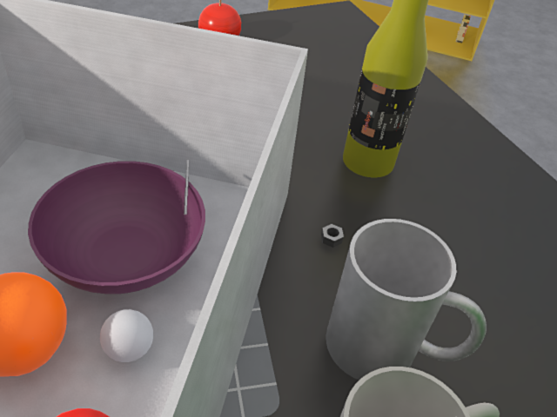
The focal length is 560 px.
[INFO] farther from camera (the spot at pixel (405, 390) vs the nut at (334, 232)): nut at (334, 232)
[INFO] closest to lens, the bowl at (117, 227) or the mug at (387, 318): mug
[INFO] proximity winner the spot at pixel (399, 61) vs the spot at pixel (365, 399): spot at pixel (365, 399)
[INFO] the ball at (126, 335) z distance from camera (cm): 41
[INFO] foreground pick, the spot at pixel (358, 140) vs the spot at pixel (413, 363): spot at pixel (413, 363)
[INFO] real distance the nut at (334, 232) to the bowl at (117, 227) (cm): 21
